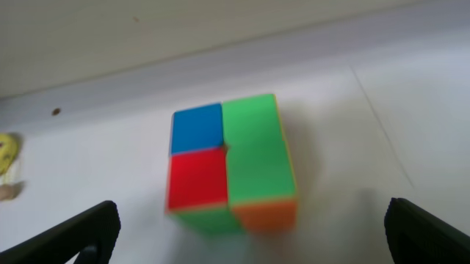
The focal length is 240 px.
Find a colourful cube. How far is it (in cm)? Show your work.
Position in the image: (232, 190)
Edge pixels: (169, 167), (290, 162)
Apparent span = √((290 − 169)² + (167 − 162)²) = 121 px
Real span ≈ 5.5 cm
Depth = focal length × real span ÷ apparent span = 240 × 5.5 ÷ 121 = 10.9 cm
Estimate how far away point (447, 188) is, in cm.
12.8
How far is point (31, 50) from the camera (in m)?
0.214
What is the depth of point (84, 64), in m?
0.232
